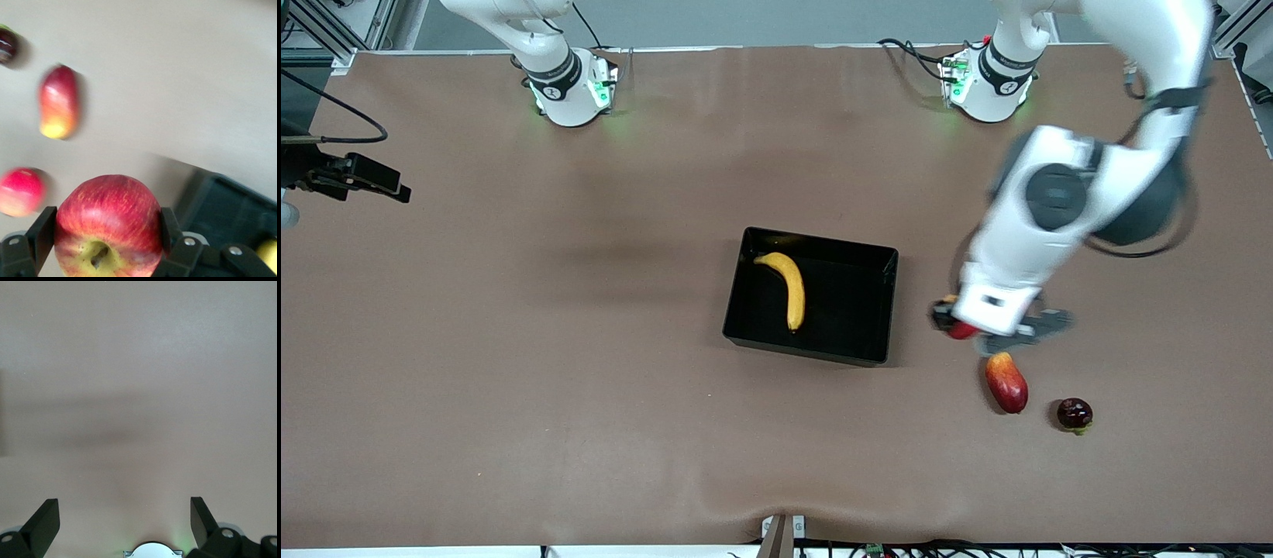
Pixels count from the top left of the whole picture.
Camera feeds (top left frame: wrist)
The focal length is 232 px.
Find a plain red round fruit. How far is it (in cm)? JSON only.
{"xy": [19, 191], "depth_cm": 36.7}
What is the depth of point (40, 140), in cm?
42.1
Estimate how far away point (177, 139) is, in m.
0.407
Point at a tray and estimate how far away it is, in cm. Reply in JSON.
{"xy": [228, 208], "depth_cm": 40.7}
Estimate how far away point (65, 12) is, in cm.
40.4
